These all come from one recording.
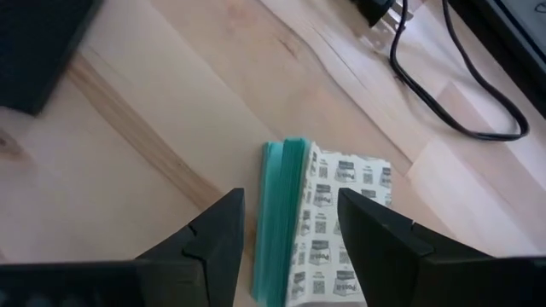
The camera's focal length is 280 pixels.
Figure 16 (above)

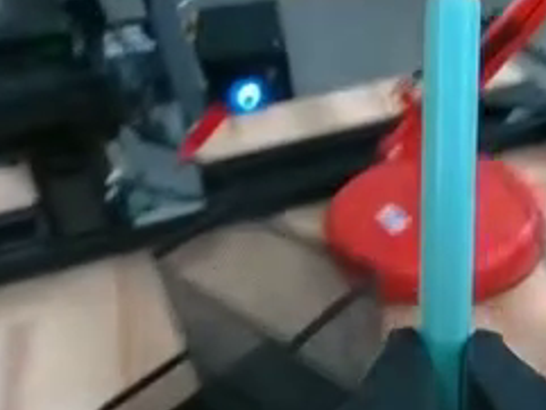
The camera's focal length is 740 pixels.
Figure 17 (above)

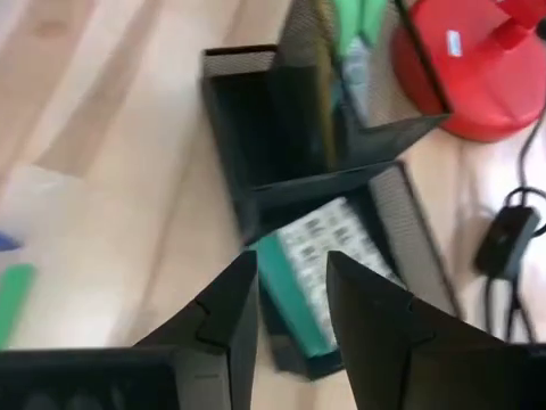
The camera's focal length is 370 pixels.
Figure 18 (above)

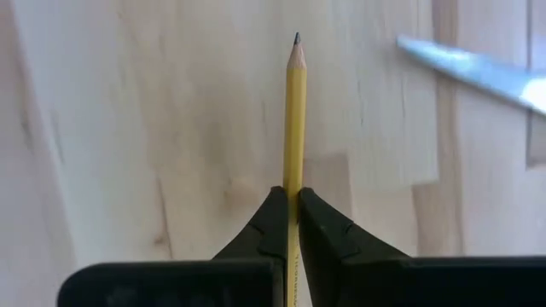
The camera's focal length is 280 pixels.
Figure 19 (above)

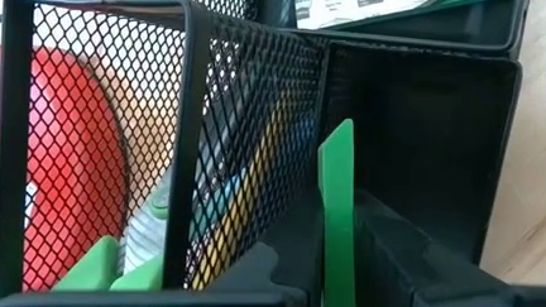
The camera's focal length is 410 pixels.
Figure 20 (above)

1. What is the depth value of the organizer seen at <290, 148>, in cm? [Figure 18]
about 26.4cm
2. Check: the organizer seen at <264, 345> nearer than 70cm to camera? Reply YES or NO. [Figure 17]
YES
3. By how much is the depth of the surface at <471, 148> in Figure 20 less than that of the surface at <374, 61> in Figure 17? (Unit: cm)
262.5cm
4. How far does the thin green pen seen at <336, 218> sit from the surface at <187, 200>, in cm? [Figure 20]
about 3.2cm
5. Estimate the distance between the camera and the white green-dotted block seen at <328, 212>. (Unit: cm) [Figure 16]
about 14.6cm
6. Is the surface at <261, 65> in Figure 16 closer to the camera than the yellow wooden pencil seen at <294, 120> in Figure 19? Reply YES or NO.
NO
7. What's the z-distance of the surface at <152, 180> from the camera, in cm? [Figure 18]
about 24.2cm
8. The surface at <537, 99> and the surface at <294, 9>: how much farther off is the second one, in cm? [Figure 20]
about 3.4cm
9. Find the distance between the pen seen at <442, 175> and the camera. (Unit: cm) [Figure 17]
about 9.5cm
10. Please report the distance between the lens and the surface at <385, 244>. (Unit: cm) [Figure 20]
about 7.5cm
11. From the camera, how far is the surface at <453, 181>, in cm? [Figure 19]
about 13.2cm
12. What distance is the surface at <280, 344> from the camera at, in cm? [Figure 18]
about 22.4cm
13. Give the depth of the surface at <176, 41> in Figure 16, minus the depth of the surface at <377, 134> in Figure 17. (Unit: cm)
-44.1cm
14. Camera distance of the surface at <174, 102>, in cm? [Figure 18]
about 26.2cm
